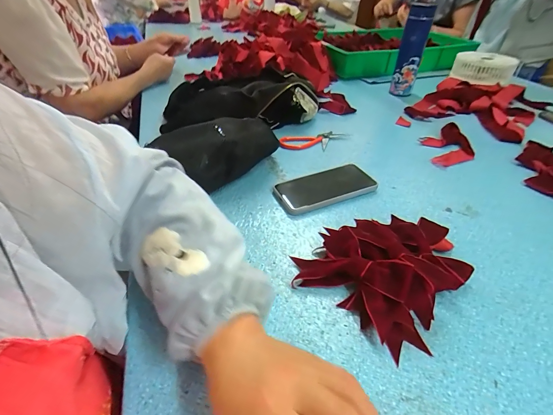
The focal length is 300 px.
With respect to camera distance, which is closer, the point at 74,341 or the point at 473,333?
the point at 74,341

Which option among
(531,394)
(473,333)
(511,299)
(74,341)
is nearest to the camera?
(74,341)

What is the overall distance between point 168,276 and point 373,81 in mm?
915

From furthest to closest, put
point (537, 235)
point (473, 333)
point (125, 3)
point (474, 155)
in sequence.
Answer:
point (125, 3), point (474, 155), point (537, 235), point (473, 333)

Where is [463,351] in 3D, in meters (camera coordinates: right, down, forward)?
(0.186, 0.143, 0.297)

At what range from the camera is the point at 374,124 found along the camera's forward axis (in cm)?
71.3

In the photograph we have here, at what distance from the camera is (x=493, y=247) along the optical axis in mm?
404

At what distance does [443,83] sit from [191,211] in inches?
32.99

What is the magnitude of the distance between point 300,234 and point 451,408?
0.24m

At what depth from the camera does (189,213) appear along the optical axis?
0.29 metres

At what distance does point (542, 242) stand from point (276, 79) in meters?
0.55

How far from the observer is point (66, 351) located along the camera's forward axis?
205mm

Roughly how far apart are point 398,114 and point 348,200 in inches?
15.91

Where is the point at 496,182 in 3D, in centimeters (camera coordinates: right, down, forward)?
(38.4, -4.4, 52.0)

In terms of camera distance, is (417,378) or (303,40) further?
(303,40)

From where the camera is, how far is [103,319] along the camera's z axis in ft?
0.96

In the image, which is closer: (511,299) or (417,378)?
(417,378)

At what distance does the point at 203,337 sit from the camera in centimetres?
24.2

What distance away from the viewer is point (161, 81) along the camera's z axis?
34.85 inches

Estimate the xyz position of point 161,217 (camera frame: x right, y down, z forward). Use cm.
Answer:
(-10.8, 1.0, 28.0)

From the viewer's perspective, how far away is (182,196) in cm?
30.3

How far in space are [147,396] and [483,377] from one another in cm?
30.7

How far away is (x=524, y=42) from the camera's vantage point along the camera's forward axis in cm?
99.7
